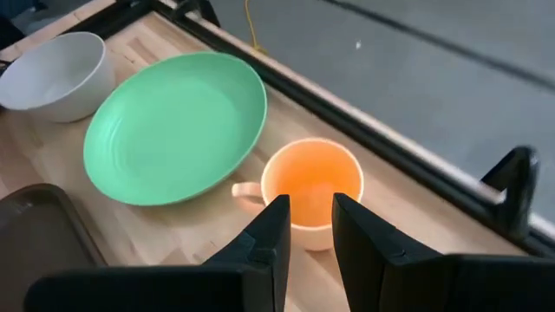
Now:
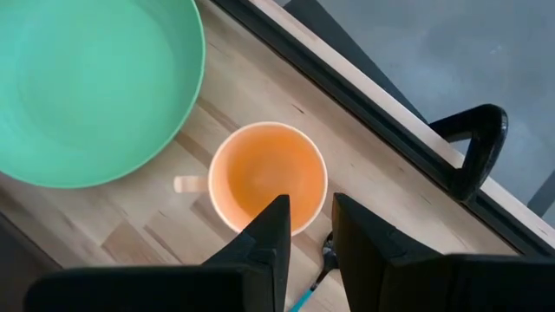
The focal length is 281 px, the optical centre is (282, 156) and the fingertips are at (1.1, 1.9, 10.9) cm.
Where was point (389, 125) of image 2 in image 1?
[429, 171]
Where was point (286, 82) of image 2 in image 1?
[328, 139]
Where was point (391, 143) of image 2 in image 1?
[432, 188]
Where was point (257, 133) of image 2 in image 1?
[303, 150]
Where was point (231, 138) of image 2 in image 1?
[279, 153]
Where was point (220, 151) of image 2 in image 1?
[270, 165]
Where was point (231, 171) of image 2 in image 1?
[279, 191]
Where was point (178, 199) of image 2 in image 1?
[228, 232]
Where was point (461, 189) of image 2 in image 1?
[508, 221]
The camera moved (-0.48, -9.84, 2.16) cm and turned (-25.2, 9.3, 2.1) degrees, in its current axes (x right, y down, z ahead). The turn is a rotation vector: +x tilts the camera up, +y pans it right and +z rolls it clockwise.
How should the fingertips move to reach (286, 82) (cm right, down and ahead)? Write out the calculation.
Same point in image 1: (328, 139)
Lens distortion: small
With the camera's turn undone = (328, 139) rotated by (25.2, -9.3, -2.1) degrees = (281, 2)
Shift in y = 2 − 82 = -80 px
Pixels from centre = 2 − 156 = -154 px
Depth = (focal length × move down − pixels from centre × move ahead) / shift = (281 × (-9.84) − (-154) × 2.16) / (-80) = (-2765.04 − (-332.64)) / (-80) = -2432.4 / (-80) = 30.4 cm
Right of the camera = (x − centre x) × depth / focal length = (286 − 282) × 30.4 / 281 = 0.4 cm
Down from the camera = (y − centre y) × depth / focal length = (82 − 156) × 30.4 / 281 = -8.0 cm
Offset = (right, down, depth) − fingertips = (0.4, -8.0, 30.4) − (1.1, 1.9, 10.9) = (-0.7, -9.9, 19.5) cm
Is that point where the fingertips would close? no
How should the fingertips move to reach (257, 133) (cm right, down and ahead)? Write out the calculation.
Same point in image 1: (303, 150)
Lens distortion: small
With the camera's turn undone = (303, 150) rotated by (25.2, -9.3, -2.1) degrees = (254, 16)
Shift in y = 16 − 133 = -117 px
Pixels from centre = 16 − 156 = -140 px
Depth = (focal length × move down − pixels from centre × move ahead) / shift = (281 × (-9.84) − (-140) × 2.16) / (-117) = (-2765.04 − (-302.4)) / (-117) = -2462.64 / (-117) = 21.0 cm
Right of the camera = (x − centre x) × depth / focal length = (257 − 282) × 21.0 / 281 = -1.9 cm
Down from the camera = (y − centre y) × depth / focal length = (133 − 156) × 21.0 / 281 = -1.7 cm
Offset = (right, down, depth) − fingertips = (-1.9, -1.7, 21.0) − (1.1, 1.9, 10.9) = (-3.0, -3.6, 10.1) cm
Is that point where the fingertips would close? no
